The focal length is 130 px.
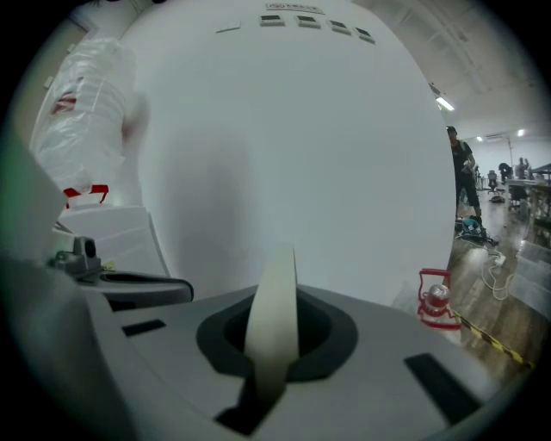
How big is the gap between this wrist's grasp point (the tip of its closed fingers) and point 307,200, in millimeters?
208

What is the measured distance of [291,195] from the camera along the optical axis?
0.895ft

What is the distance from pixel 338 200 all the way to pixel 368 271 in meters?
0.238

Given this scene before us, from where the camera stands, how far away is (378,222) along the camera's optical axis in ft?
0.975

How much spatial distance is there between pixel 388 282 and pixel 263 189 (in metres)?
0.498

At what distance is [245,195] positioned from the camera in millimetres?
266

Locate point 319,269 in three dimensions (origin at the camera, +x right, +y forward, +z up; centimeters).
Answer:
(10.4, 30.6, -12.3)

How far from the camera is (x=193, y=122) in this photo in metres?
0.228

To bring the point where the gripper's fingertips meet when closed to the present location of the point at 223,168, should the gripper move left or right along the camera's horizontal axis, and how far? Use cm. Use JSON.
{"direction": "left", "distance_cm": 11.0}

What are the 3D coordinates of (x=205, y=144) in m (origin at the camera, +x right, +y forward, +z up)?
(-0.162, 0.241, 0.169)

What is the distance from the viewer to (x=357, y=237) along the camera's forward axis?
29.9cm

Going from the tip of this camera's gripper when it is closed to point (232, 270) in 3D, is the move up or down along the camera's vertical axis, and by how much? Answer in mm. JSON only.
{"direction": "down", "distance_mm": 69}

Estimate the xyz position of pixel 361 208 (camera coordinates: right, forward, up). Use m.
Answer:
(0.204, 0.288, 0.028)

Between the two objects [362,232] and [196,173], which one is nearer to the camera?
[196,173]

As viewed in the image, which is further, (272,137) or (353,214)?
(353,214)

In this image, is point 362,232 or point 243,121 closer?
point 243,121

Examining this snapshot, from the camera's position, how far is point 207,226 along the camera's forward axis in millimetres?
271

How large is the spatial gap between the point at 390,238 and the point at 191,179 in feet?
1.788

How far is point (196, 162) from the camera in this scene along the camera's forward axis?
24.6 cm

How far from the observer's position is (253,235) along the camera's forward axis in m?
0.281

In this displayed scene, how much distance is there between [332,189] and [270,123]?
7.91 inches

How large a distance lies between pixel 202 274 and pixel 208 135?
1.092 feet

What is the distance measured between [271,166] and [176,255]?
0.319 m

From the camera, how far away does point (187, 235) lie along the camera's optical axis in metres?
0.270

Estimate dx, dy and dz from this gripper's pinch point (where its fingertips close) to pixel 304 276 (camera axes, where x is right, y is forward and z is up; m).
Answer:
(0.072, 0.201, -0.090)
